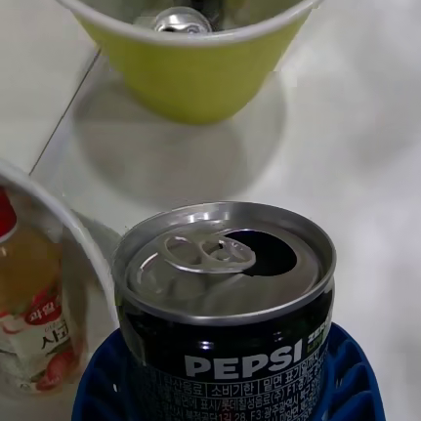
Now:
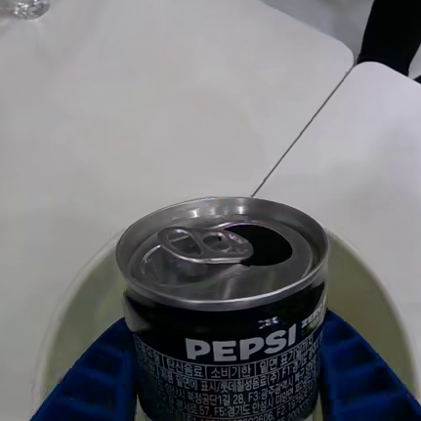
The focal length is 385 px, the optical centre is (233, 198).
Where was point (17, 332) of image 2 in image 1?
out of view
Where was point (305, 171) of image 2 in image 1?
out of view
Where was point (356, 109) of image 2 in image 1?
out of view
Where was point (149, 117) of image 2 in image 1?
out of view
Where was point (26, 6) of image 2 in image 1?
out of view
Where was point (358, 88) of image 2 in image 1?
out of view
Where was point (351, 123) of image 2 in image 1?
out of view
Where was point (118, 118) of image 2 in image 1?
out of view
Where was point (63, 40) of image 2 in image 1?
out of view
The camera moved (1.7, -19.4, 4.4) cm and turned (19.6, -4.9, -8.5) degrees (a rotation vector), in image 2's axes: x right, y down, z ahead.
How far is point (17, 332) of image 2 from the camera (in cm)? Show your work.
In image 1: out of view, so can't triangulate
Depth by eye ≈ 42.2 cm
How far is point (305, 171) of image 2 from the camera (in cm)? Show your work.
In image 1: out of view, so can't triangulate
Depth by eye ≈ 51.5 cm
